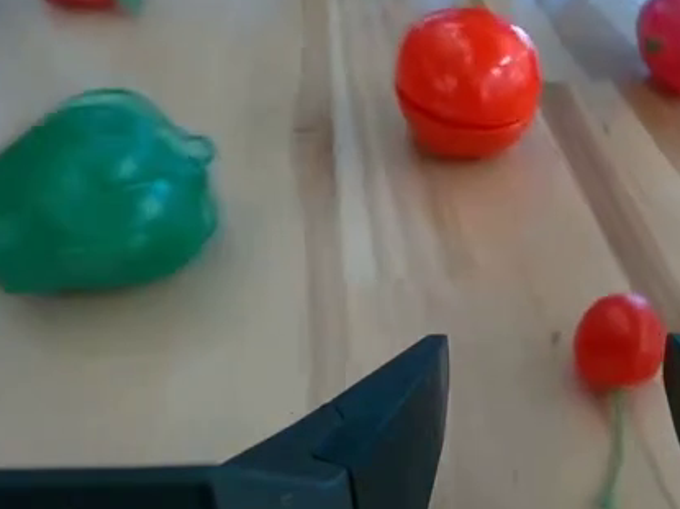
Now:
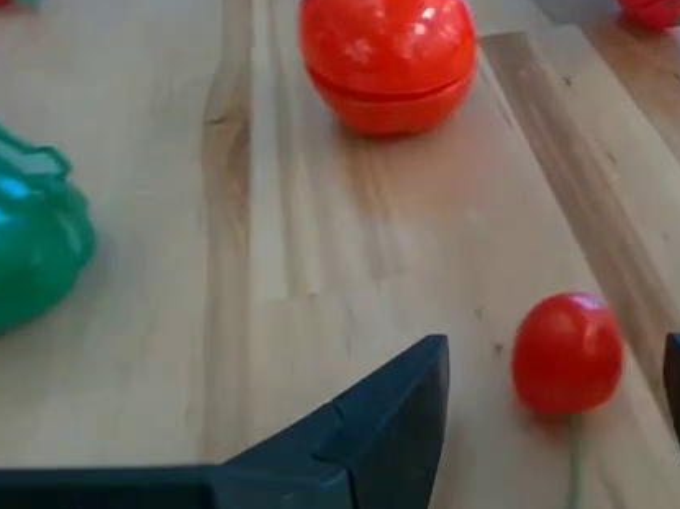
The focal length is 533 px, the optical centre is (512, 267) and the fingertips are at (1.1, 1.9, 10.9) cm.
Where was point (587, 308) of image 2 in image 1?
[639, 306]
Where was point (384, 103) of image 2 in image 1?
[460, 130]
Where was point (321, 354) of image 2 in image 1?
[408, 328]
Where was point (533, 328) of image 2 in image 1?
[593, 318]
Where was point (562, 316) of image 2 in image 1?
[618, 311]
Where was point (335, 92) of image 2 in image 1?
[422, 115]
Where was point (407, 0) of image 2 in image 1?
[488, 48]
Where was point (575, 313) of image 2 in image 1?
[629, 309]
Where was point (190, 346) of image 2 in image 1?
[297, 314]
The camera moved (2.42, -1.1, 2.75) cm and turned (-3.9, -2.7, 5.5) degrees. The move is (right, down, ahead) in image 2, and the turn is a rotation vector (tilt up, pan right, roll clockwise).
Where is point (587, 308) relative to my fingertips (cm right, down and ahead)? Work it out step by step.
Match in image 1: (639, 306)
Lens distortion: small
Corrected for the turn = (639, 306) rotated by (3.9, 2.7, -5.5) degrees = (667, 256)
Parallax in x = 667 - 587 = 80 px
Pixels from centre = 667 - 512 = 155 px
Depth = (focal length * move right - pixels from centre * move ahead) / parallax = (533 * 2.42 - 155 * 2.75) / 80 = (1289.86 - 426.25) / 80 = 863.61 / 80 = 10.8 cm
Right of the camera = (x - centre x) * depth / focal length = (587 - 512) * 10.8 / 533 = 1.5 cm
Down from the camera = (y - centre y) * depth / focal length = (308 - 267) * 10.8 / 533 = 0.8 cm
From the fingertips = (right, down, depth) - fingertips = (1.5, 0.8, 10.8) - (1.1, 1.9, 10.9) = (0.4, -1.1, -0.1) cm
Between the fingers? maybe
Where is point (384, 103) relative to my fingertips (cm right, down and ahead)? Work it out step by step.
Match in image 1: (460, 130)
Lens distortion: small
Corrected for the turn = (460, 130) rotated by (3.9, 2.7, -5.5) degrees = (470, 96)
Parallax in x = 470 - 384 = 86 px
Pixels from centre = 470 - 512 = -42 px
Depth = (focal length * move right - pixels from centre * move ahead) / parallax = (533 * 2.42 - (-42) * 2.75) / 86 = (1289.86 - (-115.5)) / 86 = 1405.36 / 86 = 16.3 cm
Right of the camera = (x - centre x) * depth / focal length = (384 - 512) * 16.3 / 533 = -3.9 cm
Down from the camera = (y - centre y) * depth / focal length = (103 - 267) * 16.3 / 533 = -5.0 cm
From the fingertips = (right, down, depth) - fingertips = (-3.9, -5.0, 16.3) - (1.1, 1.9, 10.9) = (-5.0, -6.9, 5.4) cm
Between the fingers? no
